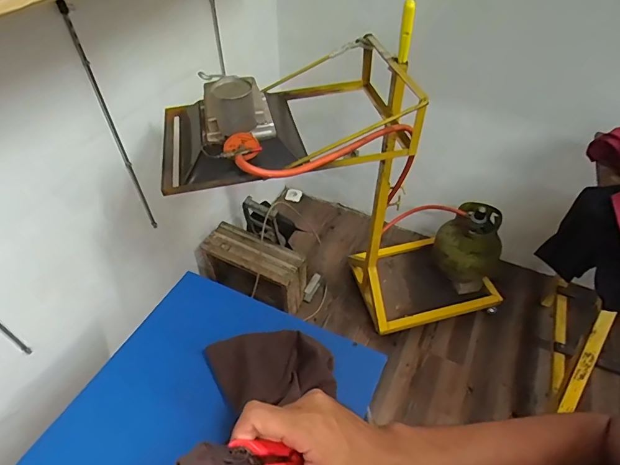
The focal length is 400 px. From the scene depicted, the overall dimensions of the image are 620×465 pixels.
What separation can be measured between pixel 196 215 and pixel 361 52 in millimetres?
944

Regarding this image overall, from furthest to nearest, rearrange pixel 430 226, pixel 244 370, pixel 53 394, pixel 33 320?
pixel 430 226, pixel 53 394, pixel 33 320, pixel 244 370

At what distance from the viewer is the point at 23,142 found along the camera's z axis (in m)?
0.925

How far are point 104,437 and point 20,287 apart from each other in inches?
19.35

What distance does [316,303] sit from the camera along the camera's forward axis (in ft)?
5.904

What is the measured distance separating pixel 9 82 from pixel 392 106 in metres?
0.887

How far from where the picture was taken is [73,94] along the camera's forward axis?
0.965m

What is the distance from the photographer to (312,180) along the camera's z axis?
2.145 metres

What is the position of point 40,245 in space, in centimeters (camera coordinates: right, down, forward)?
(-70.1, 3.3, 104.3)

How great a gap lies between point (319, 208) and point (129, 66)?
1169mm

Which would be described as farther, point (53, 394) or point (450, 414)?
point (450, 414)

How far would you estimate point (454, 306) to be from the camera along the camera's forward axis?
1653 millimetres

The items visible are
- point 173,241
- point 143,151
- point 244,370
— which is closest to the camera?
point 244,370

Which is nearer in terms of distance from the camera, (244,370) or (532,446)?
(532,446)

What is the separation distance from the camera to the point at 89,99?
3.288ft

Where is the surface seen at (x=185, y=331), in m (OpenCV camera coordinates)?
(-0.266, 0.211, 0.857)

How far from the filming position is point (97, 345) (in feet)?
4.259

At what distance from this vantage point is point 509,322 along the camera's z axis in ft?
5.511

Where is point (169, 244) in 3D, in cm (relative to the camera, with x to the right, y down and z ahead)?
(-57.5, 4.7, 164.8)

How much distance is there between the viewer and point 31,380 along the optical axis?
114.4 centimetres

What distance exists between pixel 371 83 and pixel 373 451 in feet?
3.602

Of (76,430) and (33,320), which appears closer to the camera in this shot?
(76,430)

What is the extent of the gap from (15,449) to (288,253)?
1.018 m
